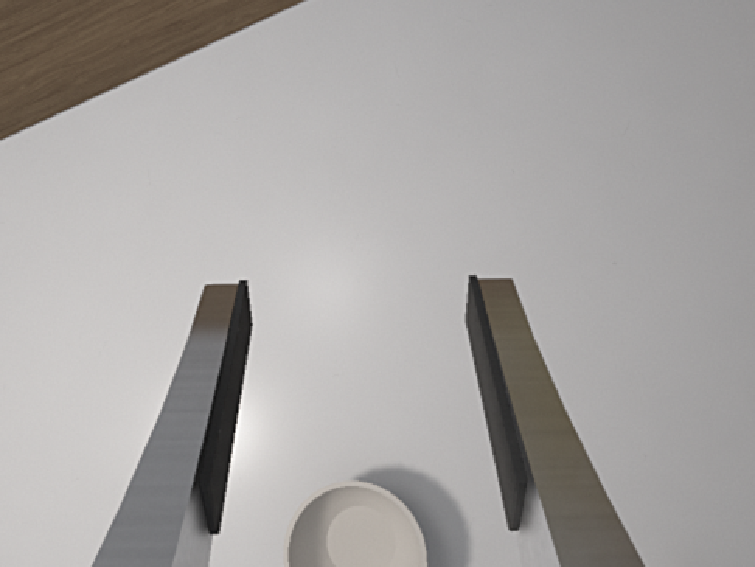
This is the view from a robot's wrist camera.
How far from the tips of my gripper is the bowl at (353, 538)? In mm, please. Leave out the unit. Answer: 385
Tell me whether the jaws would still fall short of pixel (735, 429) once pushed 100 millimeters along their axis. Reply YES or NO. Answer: YES
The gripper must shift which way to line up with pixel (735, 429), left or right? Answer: right
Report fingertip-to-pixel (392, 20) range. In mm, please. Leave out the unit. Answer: 417
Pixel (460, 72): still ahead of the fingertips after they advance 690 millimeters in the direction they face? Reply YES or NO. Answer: NO
